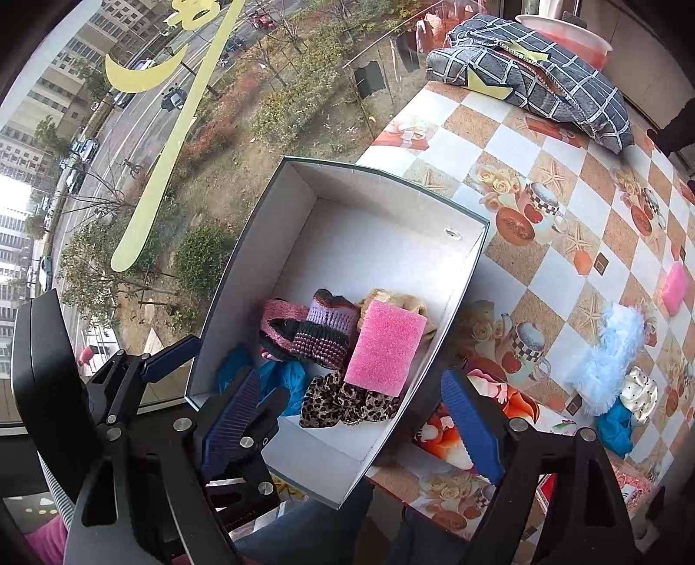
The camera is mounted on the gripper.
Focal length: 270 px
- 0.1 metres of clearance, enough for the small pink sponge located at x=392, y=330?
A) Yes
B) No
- A
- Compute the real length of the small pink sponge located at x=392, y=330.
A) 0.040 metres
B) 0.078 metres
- B
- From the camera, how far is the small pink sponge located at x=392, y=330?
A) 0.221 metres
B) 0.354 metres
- A
